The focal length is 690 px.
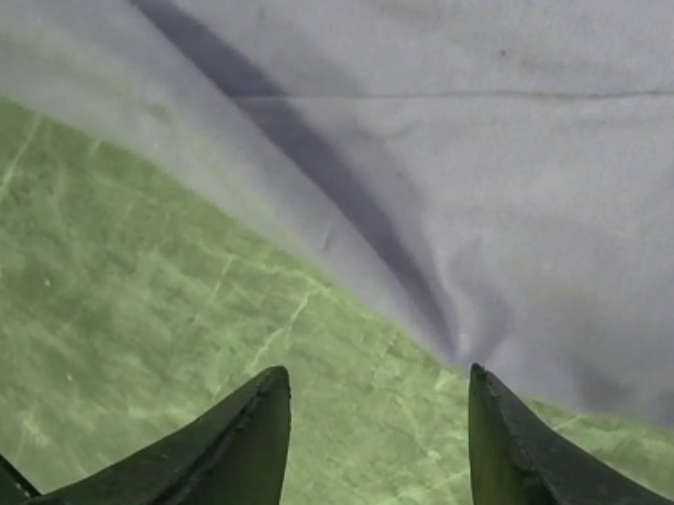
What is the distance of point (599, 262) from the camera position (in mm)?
180

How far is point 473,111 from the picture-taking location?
0.192 m

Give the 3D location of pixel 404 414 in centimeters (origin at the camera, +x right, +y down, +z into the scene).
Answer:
(2.3, 5.4, 22.7)

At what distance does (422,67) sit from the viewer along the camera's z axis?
0.198 meters

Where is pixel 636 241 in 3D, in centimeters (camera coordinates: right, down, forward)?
(7.8, -0.3, 17.4)

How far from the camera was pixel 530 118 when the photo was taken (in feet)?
0.602

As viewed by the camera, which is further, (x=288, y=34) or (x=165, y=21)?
(x=165, y=21)

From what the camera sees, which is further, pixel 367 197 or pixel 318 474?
pixel 318 474

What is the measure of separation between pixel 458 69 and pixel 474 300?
65mm

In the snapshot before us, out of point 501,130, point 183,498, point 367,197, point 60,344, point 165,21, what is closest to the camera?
point 183,498

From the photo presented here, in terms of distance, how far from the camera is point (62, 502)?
80 millimetres

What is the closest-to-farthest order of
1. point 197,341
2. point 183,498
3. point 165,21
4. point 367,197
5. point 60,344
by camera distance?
point 183,498 < point 367,197 < point 165,21 < point 197,341 < point 60,344

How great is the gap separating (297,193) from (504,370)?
0.083 meters

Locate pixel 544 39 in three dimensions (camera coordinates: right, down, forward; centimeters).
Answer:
(5.4, -5.5, 17.8)

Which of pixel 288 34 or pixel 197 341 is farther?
pixel 197 341

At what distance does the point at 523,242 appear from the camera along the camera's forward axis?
0.190 m

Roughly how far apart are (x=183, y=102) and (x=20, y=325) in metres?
0.167

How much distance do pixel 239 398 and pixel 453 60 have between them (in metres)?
0.116

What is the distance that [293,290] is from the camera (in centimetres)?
24.1

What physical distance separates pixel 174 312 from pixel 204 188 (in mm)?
63

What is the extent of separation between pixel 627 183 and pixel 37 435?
0.301 metres

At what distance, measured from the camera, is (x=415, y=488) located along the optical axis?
231 millimetres

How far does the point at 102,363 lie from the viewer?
306mm
